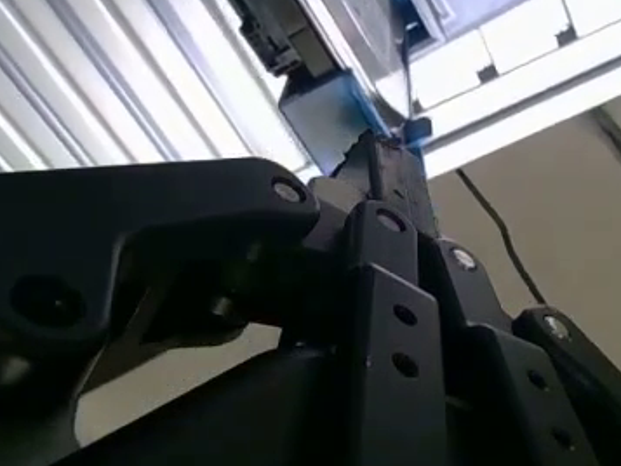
Camera-to-spot at (160, 298) range? Use inches. No need to be exact. Close to 4 inches.
Checking: how far is the spot at (141, 54) from my camera right now? Use inches. No need to be exact. Depth: 13 inches.
Estimate the camera's range to the spot at (414, 9). Use inches. No need to be exact. Looks like 11 inches.
is the spot at (46, 463) behind the spot at (301, 110) depth-wise
Answer yes or no. No.
